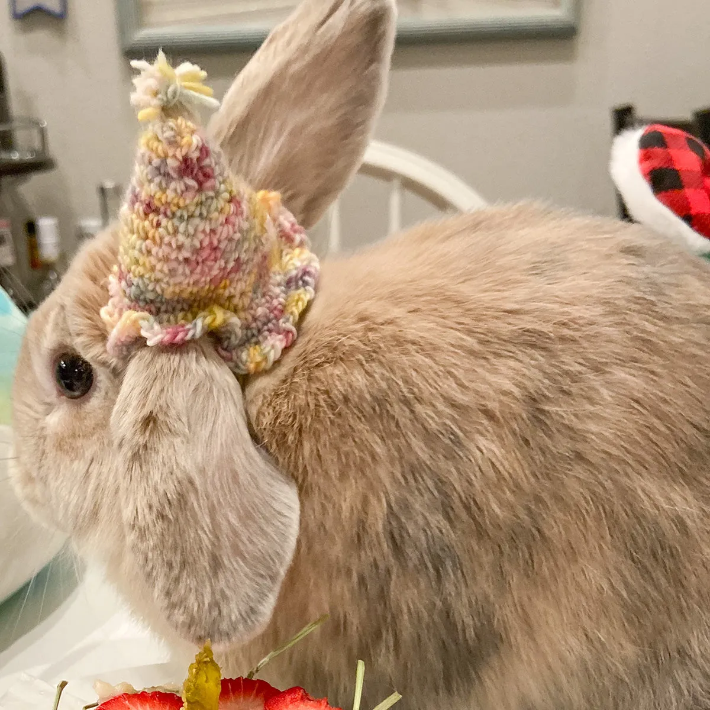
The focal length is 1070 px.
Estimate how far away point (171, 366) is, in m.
0.42
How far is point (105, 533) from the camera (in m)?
0.47
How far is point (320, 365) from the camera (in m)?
0.43
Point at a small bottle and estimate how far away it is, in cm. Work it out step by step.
Position in the image: (49, 255)
Edge pixels: (49, 217), (49, 294)
Size in the image = 294 - 217 = 77 px
Actual size ≈ 8.0 cm
Depth = focal length * actual size / size in the image = 1070 * 8.0 / 77 = 111.2 cm
